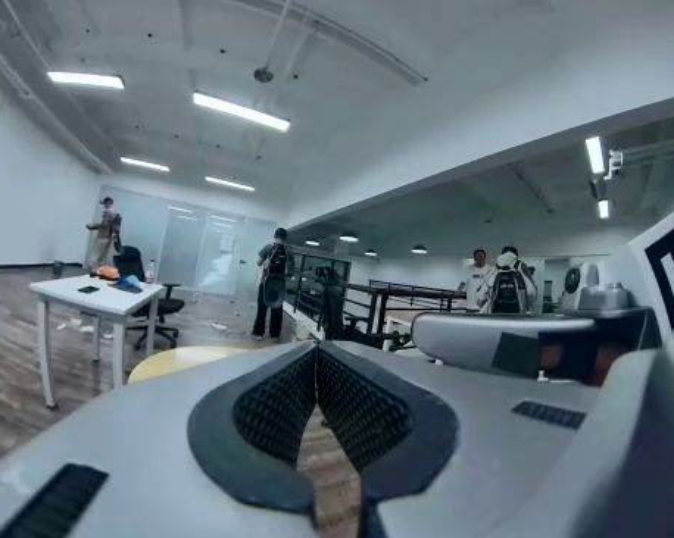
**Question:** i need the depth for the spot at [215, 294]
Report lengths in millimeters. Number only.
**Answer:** 5604

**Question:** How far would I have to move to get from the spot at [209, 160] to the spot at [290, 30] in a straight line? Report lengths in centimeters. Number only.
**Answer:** 450.7

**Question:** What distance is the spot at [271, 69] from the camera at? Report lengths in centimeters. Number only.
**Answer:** 219.5

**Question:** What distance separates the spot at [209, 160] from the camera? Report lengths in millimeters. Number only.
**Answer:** 4952

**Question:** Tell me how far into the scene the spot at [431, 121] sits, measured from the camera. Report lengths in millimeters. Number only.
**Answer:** 1933

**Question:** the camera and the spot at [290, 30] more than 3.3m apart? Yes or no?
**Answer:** no

